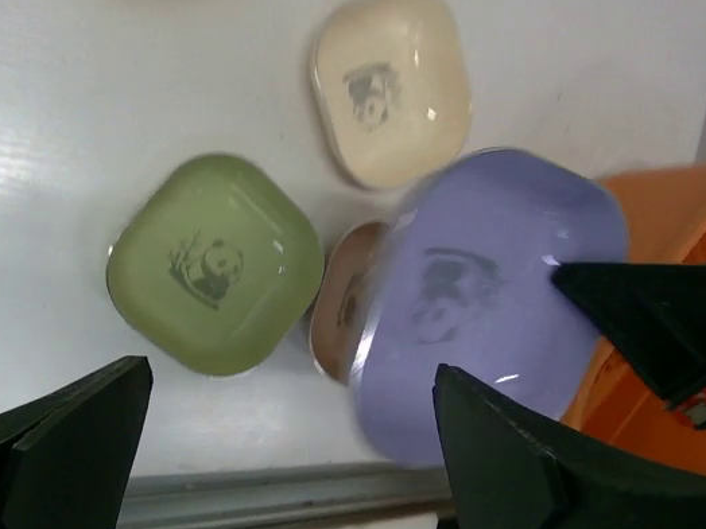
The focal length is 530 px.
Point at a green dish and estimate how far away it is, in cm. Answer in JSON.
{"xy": [216, 268], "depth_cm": 40.9}
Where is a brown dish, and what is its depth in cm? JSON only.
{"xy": [334, 311], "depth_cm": 46.8}
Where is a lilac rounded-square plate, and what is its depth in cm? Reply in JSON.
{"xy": [466, 298], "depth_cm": 27.3}
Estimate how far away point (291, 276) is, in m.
0.436
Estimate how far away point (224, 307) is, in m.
0.419
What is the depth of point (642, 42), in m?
0.603
